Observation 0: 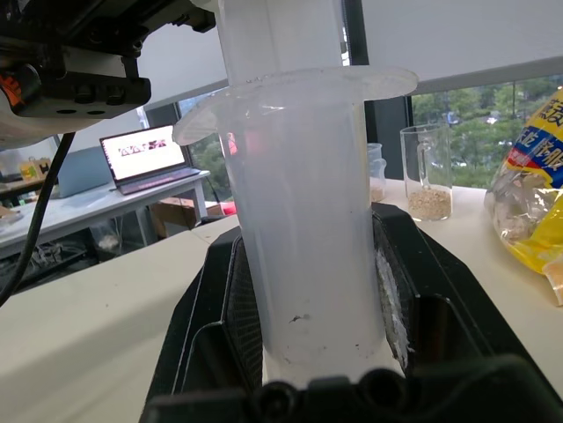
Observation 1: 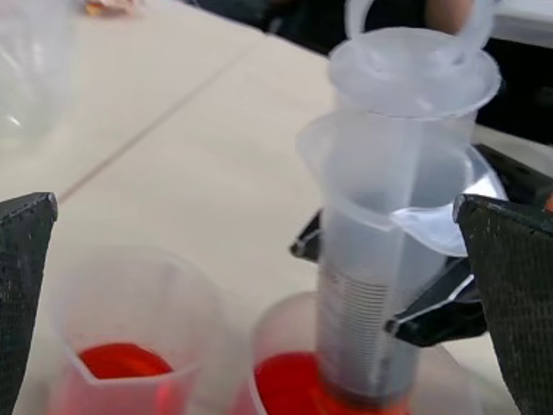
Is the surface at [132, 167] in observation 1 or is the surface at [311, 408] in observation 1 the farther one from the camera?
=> The surface at [132, 167] in observation 1
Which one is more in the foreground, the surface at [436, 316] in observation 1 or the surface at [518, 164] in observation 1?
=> The surface at [436, 316] in observation 1
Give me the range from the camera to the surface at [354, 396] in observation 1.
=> ~20.4 cm
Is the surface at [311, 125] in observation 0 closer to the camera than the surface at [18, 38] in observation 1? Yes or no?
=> Yes
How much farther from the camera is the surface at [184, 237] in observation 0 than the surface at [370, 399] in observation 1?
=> 38.8 cm
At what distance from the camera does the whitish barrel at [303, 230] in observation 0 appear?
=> ~7.5 cm
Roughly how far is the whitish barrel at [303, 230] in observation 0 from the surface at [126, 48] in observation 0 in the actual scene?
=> ~11.0 cm
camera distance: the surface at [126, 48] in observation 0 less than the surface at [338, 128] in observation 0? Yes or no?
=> No
